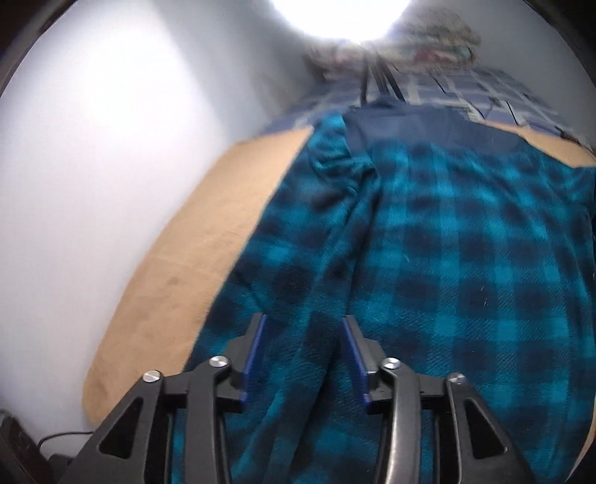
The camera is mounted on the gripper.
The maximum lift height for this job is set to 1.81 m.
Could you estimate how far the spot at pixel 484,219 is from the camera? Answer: 16.8 centimetres
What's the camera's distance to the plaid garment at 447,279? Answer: 15.5 centimetres
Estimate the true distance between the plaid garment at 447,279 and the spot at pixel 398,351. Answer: 7.0 centimetres
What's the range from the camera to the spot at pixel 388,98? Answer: 34.2 centimetres
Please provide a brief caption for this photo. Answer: Gripper above teal plaid fabric
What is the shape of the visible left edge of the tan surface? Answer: The left edge of the tan surface appears curved.
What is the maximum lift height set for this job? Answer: The maximum lift height is set to 1.81 m.
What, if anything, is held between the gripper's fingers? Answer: Nothing is held.
